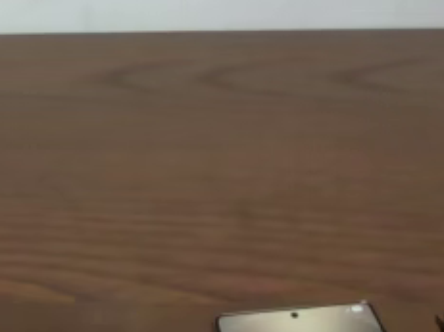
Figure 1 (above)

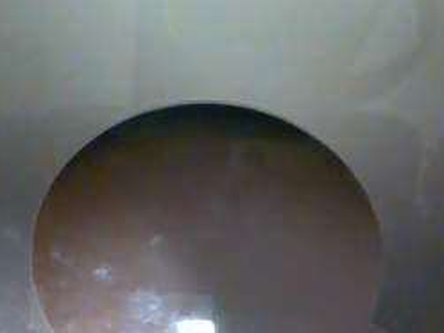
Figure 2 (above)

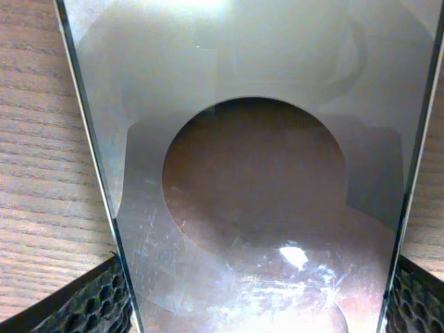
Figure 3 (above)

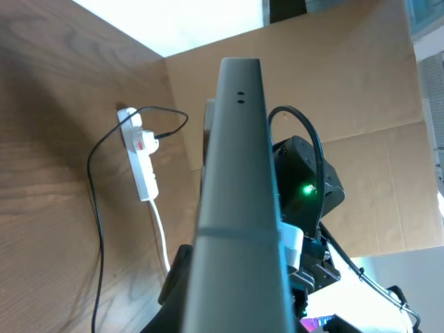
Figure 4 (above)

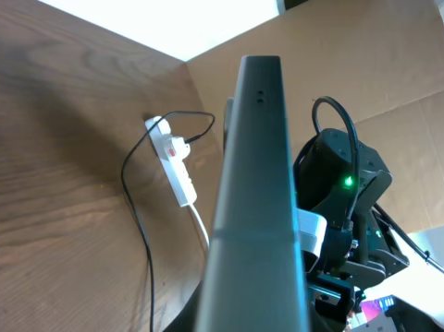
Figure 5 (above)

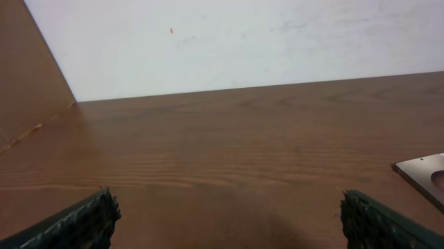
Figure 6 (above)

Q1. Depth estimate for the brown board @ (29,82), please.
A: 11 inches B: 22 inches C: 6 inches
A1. B

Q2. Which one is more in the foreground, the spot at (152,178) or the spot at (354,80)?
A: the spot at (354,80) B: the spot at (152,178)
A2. B

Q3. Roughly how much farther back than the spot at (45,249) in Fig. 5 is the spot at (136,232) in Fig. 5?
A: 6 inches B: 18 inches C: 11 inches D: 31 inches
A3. A

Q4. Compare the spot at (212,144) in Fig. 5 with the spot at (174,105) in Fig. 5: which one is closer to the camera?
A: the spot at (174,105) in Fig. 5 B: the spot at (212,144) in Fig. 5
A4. A

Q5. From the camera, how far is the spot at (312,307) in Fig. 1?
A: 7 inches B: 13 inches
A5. B

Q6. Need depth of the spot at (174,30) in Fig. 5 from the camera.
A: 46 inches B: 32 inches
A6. B

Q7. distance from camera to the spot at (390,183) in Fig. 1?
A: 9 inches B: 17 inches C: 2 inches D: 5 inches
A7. B

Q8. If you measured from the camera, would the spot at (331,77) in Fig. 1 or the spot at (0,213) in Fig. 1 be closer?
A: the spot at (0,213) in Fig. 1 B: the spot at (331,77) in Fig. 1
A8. A

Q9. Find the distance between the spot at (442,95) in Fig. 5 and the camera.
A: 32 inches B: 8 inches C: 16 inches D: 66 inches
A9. A

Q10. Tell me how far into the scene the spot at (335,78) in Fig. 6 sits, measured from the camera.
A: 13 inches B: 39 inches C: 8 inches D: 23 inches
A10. D

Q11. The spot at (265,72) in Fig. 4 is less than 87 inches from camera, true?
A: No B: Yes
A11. B

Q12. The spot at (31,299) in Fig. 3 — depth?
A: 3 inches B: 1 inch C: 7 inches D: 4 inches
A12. D

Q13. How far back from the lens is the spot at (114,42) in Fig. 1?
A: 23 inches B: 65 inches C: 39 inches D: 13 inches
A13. A

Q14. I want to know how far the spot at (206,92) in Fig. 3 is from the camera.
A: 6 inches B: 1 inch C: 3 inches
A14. C

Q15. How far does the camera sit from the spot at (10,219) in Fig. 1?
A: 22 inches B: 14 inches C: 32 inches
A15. B

